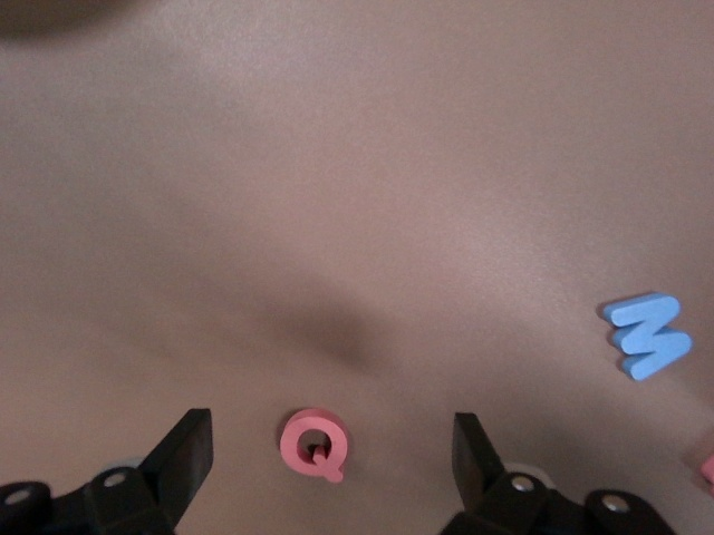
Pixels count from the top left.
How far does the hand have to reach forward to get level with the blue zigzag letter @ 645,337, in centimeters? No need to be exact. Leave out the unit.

4

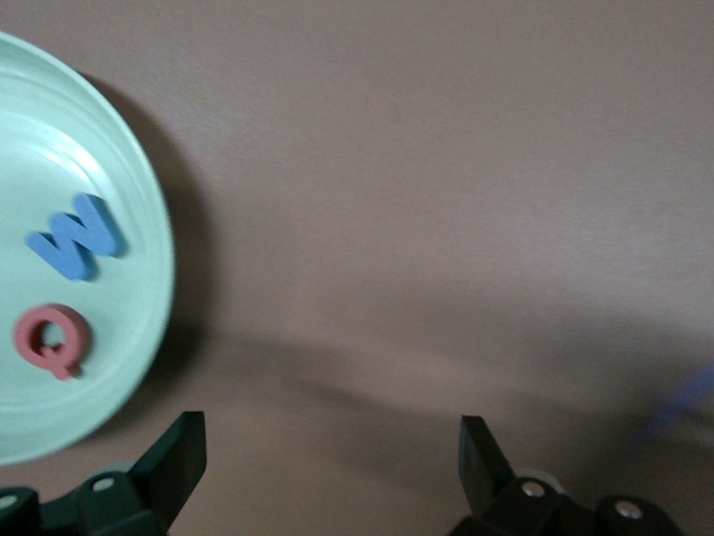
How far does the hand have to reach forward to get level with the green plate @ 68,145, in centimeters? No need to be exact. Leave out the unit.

5

